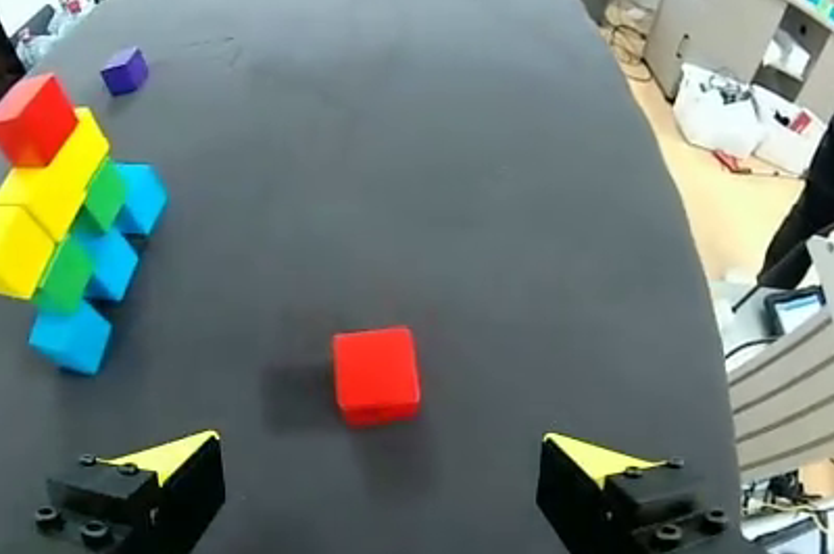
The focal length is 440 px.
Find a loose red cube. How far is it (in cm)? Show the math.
Position in the image: (378, 371)
Endpoints: (334, 382), (417, 373)
Size in the image = sqrt((417 - 334)^2 + (382 - 373)^2) = 83 px
Actual size ≈ 3.1 cm
Depth = focal length * actual size / size in the image = 440 * 3.1 / 83 = 16.4 cm
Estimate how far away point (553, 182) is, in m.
0.25
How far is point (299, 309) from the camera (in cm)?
21.2
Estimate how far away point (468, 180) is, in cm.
25.1
